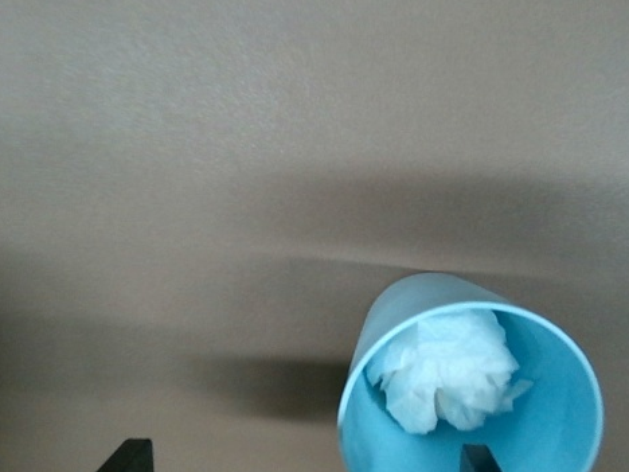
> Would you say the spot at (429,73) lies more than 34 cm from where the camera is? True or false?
False
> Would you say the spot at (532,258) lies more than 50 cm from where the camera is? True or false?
False
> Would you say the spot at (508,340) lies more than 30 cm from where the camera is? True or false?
False
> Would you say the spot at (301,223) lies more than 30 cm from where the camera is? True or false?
False
